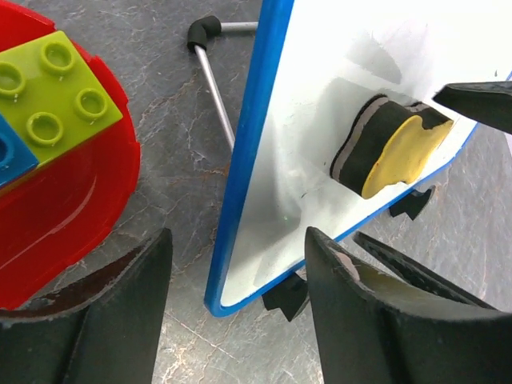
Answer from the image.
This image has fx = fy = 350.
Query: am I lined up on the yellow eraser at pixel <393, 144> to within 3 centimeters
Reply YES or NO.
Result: NO
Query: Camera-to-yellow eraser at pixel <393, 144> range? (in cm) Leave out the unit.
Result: 12.6
